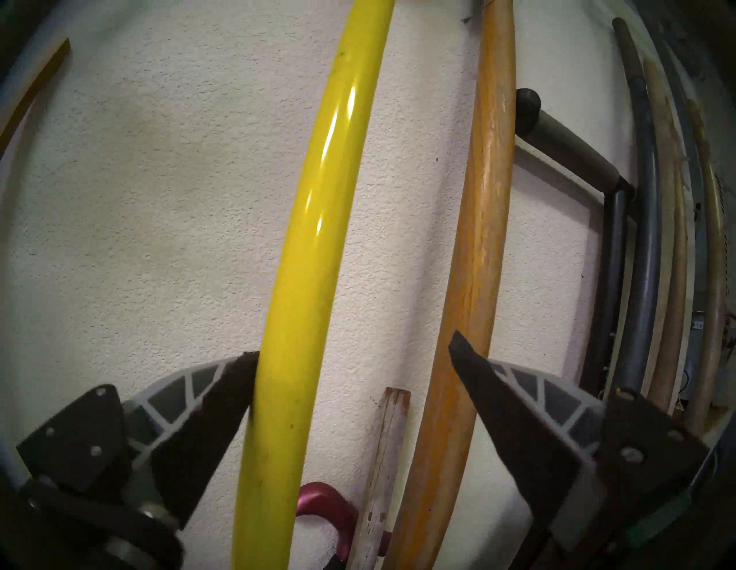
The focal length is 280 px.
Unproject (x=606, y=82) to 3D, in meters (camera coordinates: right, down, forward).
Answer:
(0.388, -0.316, 0.341)

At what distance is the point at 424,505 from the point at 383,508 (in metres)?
0.054

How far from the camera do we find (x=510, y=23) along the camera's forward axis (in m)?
0.220

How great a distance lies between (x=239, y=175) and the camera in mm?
210

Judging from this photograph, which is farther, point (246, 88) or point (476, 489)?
point (476, 489)

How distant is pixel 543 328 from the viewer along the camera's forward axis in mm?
287

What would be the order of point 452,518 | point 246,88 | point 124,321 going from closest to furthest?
point 124,321
point 246,88
point 452,518

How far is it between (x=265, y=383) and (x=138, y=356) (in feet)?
0.551

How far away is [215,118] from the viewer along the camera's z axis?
0.205 metres

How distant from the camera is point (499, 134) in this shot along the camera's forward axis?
0.637 feet

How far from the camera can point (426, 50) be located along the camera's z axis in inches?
10.09

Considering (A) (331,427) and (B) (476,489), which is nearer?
(A) (331,427)

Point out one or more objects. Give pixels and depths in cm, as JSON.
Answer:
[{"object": "yellow pole", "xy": [319, 198], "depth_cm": 9.8}]

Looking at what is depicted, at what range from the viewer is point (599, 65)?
34.0 cm

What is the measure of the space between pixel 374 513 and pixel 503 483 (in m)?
0.176

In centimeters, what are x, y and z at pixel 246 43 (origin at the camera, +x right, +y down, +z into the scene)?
(-10.2, -20.7, 21.0)

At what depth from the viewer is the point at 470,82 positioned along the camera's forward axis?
0.269m

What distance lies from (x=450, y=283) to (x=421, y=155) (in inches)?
5.15
